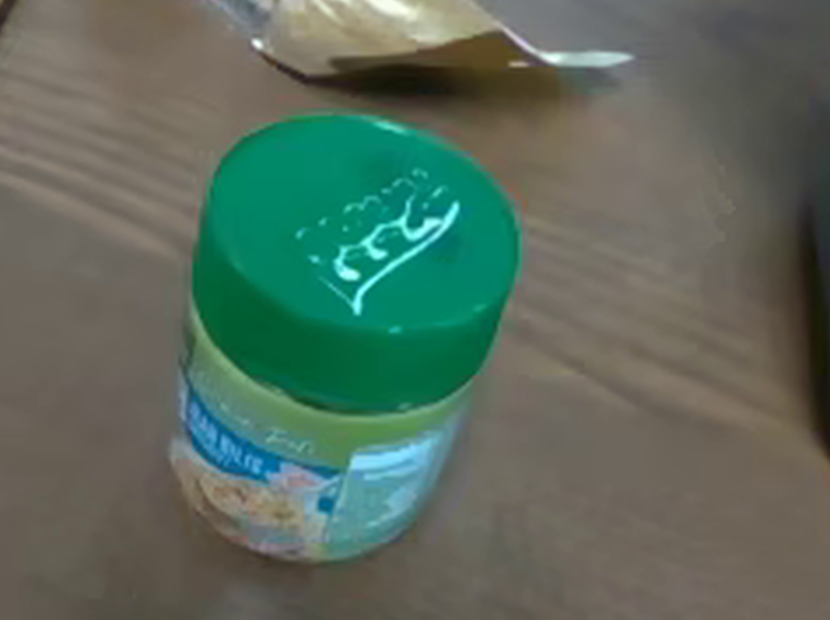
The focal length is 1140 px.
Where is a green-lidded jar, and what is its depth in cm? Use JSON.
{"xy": [358, 232], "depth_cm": 22.8}
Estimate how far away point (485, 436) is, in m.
0.308
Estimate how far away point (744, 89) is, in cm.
48.9
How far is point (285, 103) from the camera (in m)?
0.397
